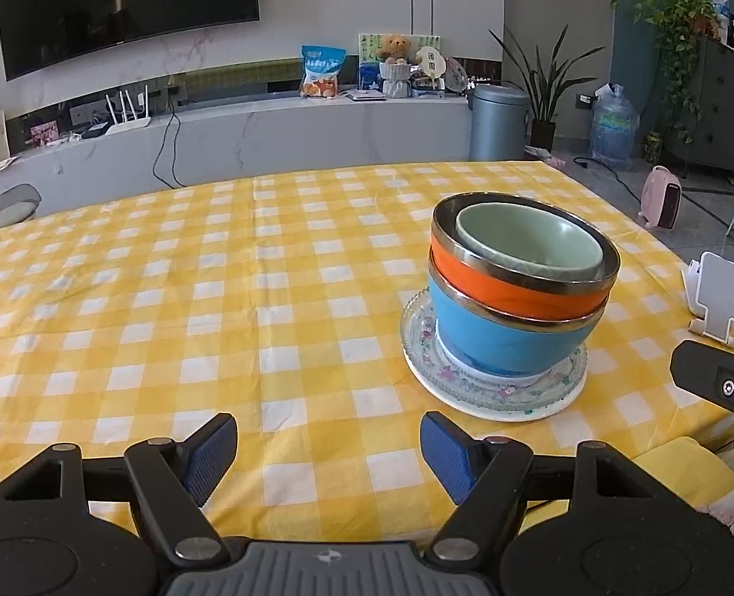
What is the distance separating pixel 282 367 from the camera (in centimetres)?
32.3

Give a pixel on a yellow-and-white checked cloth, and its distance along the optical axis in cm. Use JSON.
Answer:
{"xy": [209, 300], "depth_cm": 39.1}

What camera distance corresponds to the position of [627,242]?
507mm

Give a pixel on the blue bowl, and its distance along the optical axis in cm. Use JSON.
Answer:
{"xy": [503, 336], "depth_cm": 23.2}

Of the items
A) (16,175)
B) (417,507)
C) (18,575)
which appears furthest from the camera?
(16,175)

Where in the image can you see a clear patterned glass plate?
(497,389)

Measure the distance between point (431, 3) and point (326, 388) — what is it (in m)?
2.008

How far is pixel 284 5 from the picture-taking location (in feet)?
5.139

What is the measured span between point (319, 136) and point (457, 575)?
181.8cm

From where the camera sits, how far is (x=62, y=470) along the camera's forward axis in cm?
7.0

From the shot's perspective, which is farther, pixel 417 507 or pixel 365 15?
pixel 365 15

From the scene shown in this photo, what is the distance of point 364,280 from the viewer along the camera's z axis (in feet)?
1.372

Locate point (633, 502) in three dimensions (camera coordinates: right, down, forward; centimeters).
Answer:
(5.1, 3.7, 6.5)

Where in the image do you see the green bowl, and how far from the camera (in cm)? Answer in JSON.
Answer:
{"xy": [527, 247], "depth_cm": 28.1}

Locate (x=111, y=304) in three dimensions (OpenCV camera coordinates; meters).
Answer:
(-0.252, 0.004, 0.385)

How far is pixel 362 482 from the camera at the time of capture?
241mm

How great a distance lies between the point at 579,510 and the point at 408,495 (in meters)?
0.187

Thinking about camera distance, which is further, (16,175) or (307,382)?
(16,175)

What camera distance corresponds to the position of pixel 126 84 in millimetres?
1576

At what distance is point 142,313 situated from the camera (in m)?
0.374

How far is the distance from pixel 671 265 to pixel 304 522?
1.720 ft
